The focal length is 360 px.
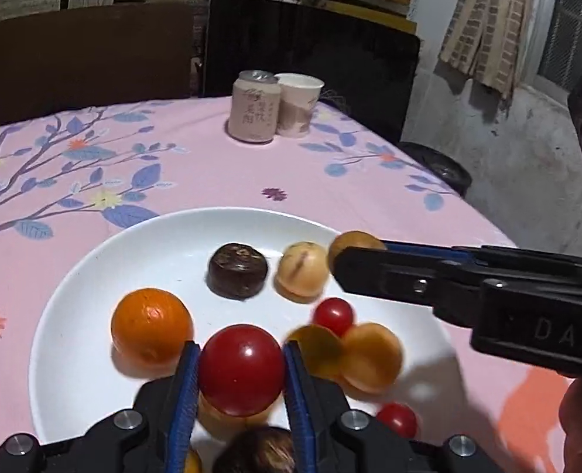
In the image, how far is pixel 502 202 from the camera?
138.1 centimetres

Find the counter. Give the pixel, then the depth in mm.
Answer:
[185,183], 366 mm

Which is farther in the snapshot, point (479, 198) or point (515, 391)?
point (479, 198)

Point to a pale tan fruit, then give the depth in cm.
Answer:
(301, 272), 24.7 cm

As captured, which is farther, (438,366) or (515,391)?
(515,391)

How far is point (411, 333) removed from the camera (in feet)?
0.793

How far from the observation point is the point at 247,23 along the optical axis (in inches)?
42.74

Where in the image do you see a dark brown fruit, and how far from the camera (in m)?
(236, 270), 0.239 m

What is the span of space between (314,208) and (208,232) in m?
0.141

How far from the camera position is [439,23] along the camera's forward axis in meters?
1.416

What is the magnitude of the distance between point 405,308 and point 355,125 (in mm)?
420

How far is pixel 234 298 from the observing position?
0.248 m

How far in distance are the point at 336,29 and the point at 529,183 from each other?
3.231 feet

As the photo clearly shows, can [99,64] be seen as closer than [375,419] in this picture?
No

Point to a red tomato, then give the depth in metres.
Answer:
[241,370], 0.100 metres

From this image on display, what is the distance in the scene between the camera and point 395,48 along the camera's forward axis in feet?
4.685

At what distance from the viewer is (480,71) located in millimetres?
1227

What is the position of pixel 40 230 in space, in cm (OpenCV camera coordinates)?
(-21.8, -1.0, 26.1)

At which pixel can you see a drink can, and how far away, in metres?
(254,106), 0.445 metres

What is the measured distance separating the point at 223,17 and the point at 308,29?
333 mm

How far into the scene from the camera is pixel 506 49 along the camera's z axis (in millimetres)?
1070

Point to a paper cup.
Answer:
(298,103)

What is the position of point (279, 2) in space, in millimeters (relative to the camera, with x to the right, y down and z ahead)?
(-10, -832, 1085)
